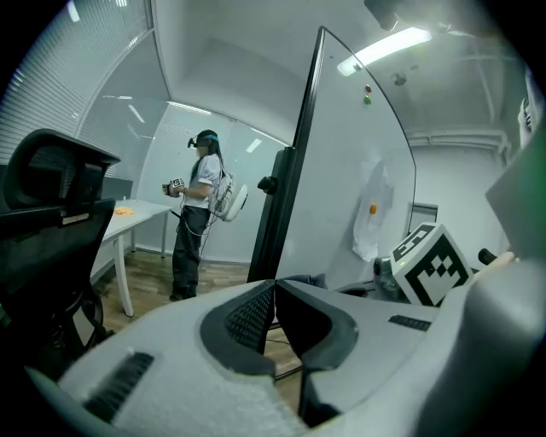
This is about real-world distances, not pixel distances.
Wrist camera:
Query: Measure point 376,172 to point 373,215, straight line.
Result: 4.9 in
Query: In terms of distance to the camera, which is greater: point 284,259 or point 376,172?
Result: point 376,172
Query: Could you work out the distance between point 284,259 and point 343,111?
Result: 13.5 in
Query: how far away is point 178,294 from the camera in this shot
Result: 38.5 in
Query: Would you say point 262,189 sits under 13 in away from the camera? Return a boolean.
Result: true
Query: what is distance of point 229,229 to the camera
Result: 79.5 in
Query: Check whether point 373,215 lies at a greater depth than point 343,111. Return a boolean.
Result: true
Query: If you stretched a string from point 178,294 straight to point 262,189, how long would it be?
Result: 56.2 in
